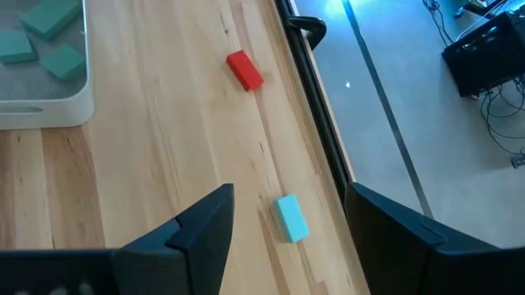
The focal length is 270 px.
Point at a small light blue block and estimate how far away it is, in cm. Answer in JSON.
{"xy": [287, 205], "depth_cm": 36.8}
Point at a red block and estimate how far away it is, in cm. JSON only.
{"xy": [239, 62], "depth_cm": 40.6}
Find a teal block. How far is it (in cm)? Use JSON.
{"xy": [17, 52], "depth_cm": 28.8}
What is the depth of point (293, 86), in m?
0.45
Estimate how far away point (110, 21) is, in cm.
35.9
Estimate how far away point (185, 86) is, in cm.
37.5
